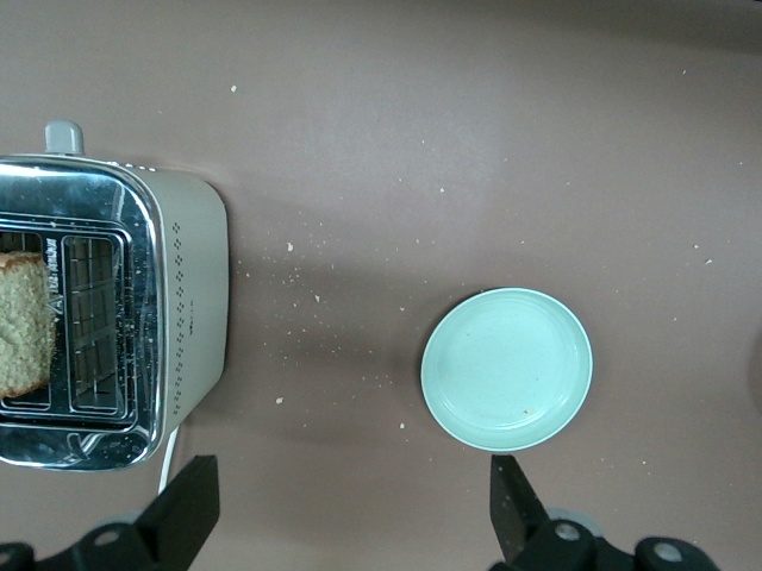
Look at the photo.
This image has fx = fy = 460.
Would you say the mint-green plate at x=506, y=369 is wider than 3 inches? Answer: Yes
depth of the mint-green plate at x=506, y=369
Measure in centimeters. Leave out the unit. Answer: 54.7
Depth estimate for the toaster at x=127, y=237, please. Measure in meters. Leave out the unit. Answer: 0.334
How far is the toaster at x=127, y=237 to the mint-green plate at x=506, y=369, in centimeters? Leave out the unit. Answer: 41.6
